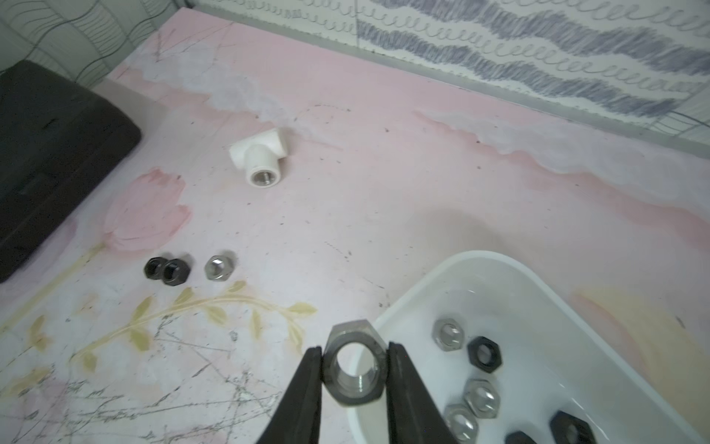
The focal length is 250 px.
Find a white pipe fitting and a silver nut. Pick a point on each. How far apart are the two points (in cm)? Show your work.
White pipe fitting: at (255, 153), depth: about 29.7 cm
Silver nut: at (482, 396), depth: about 20.8 cm
Difference across the image: about 30.8 cm
Depth difference = 29.7 - 20.8 = 8.9 cm
Straight-line distance = sqrt(difference across the image^2 + depth difference^2) = sqrt(30.8^2 + 8.9^2) = 32.1 cm
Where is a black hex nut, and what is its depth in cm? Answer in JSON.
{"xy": [484, 350], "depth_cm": 22.0}
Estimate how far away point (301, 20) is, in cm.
43.1
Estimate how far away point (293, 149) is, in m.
0.335
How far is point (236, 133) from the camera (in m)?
0.355
